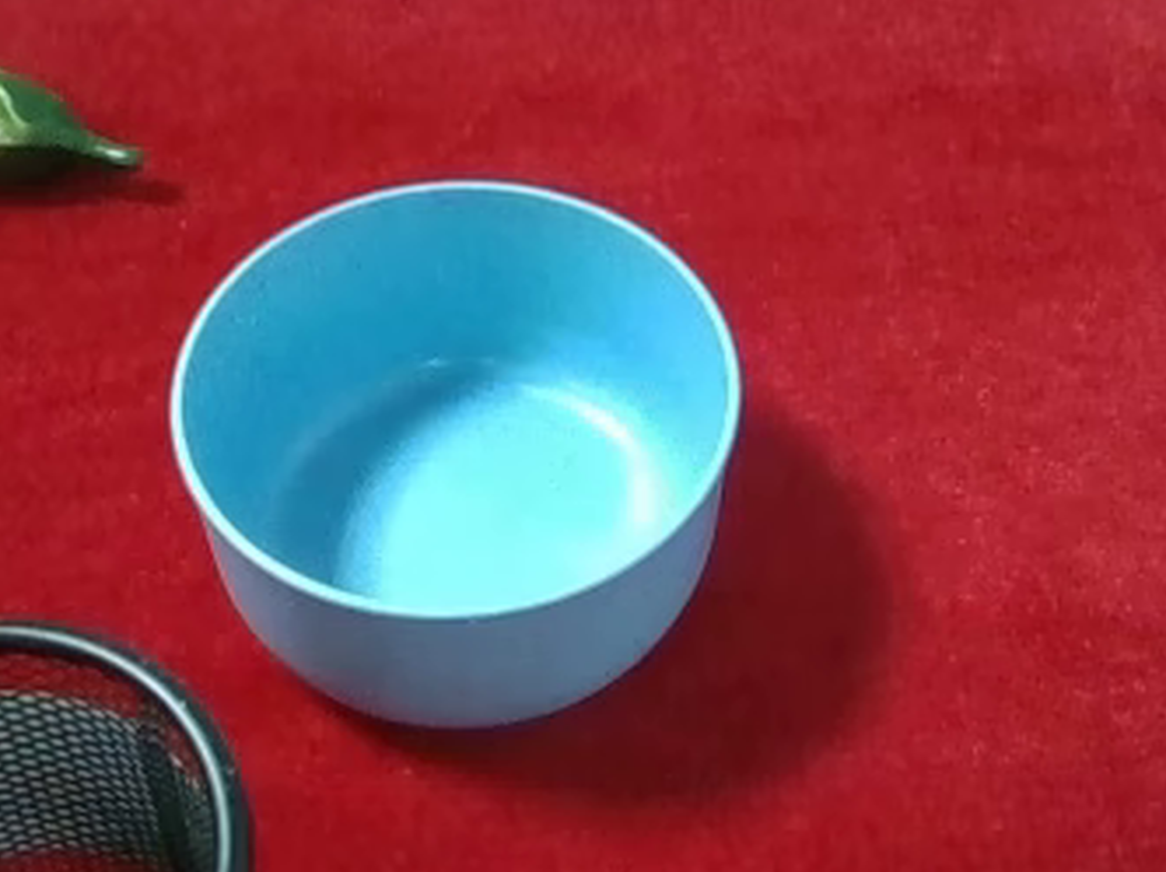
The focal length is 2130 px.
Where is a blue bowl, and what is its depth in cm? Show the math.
Pixel: (453, 446)
Opposite edges: (455, 183), (455, 726)
Span in the image = 726 - 183 = 543 px
Actual span ≈ 11.7 cm
Depth = focal length · actual span / span in the image = 2130 · 11.7 / 543 = 45.9 cm
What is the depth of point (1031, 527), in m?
0.466
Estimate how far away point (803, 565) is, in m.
0.459
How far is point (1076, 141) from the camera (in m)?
0.553
